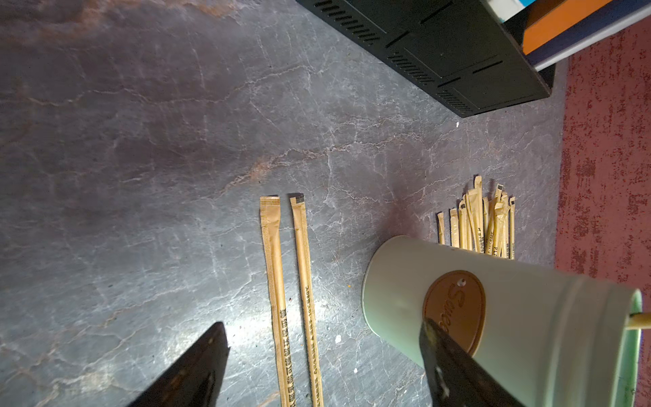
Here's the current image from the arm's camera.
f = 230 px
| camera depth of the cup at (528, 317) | 0.129 metres |
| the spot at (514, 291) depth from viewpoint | 0.142 metres |
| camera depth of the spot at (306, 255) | 0.191 metres |
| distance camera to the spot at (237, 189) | 0.161 metres |
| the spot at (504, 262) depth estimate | 0.165 metres |
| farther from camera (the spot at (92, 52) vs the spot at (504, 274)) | The spot at (504, 274) |
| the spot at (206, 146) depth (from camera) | 0.149 metres |
